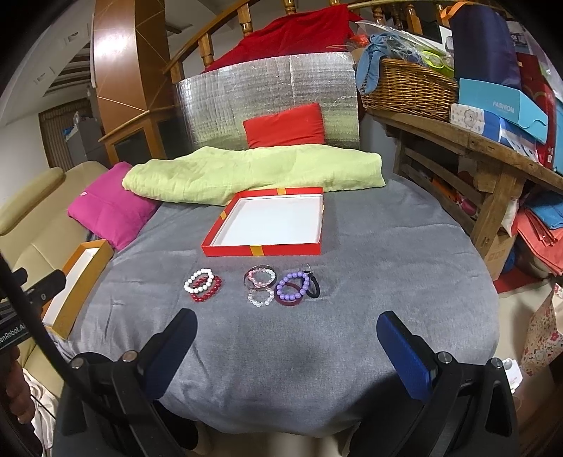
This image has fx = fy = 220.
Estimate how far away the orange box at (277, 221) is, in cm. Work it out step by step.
Real size ~ 27.3 cm
Edges: (214, 223), (322, 221)
Size in the image = sqrt((322 - 214)**2 + (223 - 221)**2) = 108 px
Distance from the camera = focal length * real size / size in the image = 220 * 27.3 / 108 = 55.6 cm
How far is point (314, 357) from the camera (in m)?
0.28
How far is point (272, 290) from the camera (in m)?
0.37
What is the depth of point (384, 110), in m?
0.71
